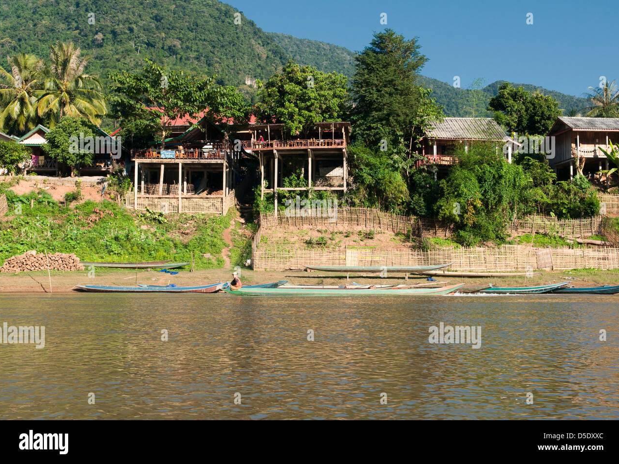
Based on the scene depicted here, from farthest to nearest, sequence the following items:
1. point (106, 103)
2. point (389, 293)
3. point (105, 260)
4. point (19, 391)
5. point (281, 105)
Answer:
point (106, 103) > point (281, 105) > point (105, 260) > point (389, 293) > point (19, 391)

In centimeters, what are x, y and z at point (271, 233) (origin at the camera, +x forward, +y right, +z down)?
(3585, -246, 10)

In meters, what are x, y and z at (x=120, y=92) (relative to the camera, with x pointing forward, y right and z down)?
(40.89, -14.14, -10.39)

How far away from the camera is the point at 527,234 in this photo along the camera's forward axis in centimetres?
3614

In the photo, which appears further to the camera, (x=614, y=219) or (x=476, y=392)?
(x=614, y=219)

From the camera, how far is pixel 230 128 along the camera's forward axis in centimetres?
4446

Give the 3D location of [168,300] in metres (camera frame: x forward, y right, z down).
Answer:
(24.94, -6.43, 3.13)

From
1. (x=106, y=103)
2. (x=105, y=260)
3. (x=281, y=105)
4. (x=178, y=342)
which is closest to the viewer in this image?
(x=178, y=342)

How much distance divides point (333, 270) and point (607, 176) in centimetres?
2495

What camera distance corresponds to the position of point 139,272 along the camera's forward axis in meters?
30.9

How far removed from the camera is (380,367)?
1191 centimetres

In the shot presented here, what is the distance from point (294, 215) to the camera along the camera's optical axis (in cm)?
3713

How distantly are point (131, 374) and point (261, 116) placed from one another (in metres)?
33.4

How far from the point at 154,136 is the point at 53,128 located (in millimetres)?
8147

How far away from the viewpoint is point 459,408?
9047 millimetres

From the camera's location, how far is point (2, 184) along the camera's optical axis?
131 ft

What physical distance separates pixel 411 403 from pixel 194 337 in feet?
26.6

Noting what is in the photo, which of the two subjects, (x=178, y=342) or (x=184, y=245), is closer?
(x=178, y=342)

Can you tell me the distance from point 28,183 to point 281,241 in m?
20.6

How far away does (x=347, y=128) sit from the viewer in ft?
134

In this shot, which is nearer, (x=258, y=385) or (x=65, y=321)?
(x=258, y=385)

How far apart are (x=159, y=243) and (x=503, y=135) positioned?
87.1 feet

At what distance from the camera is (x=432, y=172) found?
136 ft
